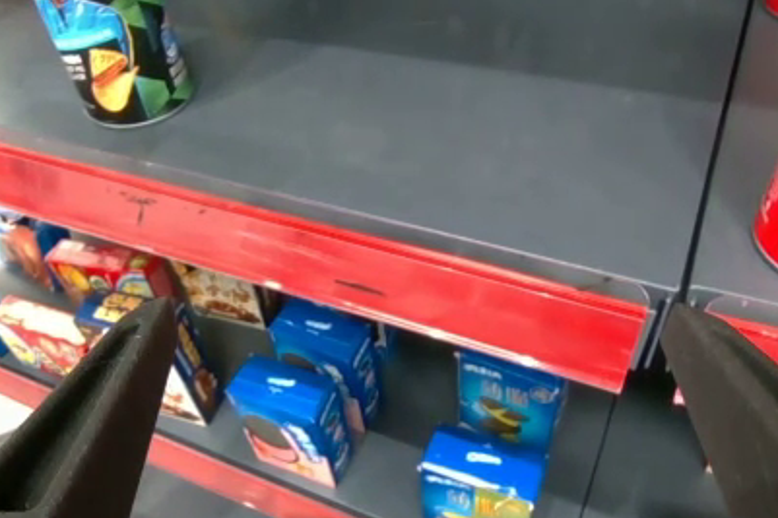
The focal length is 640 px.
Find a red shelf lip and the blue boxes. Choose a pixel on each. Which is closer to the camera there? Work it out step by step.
Red shelf lip: at (342, 264), depth ≈ 30.9 cm
Blue boxes: at (489, 458), depth ≈ 53.4 cm
Comparison: 30.9 < 53.4
Closer: red shelf lip
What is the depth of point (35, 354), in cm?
75.9
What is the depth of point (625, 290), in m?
0.259
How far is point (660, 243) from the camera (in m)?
0.268
